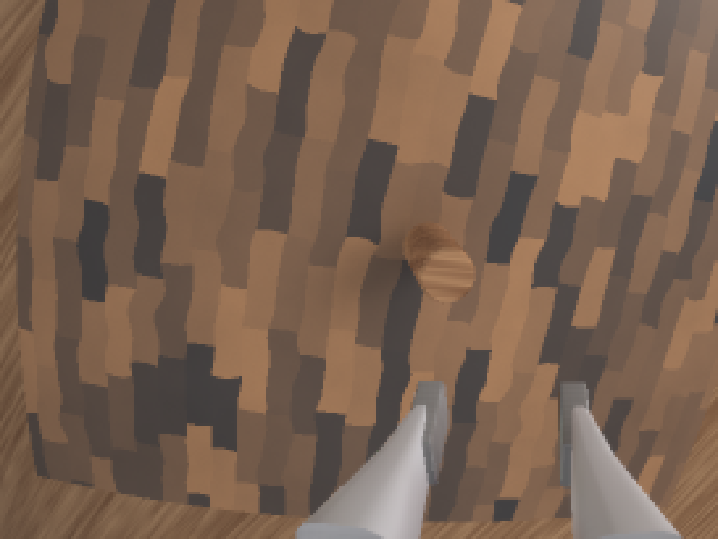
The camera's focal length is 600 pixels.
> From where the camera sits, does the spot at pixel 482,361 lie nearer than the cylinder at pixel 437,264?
No
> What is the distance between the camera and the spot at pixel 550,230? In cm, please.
28.5
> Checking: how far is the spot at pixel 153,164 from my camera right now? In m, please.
0.260
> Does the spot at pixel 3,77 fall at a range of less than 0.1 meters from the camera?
No
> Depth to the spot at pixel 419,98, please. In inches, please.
10.2
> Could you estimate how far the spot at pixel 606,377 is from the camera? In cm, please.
31.7
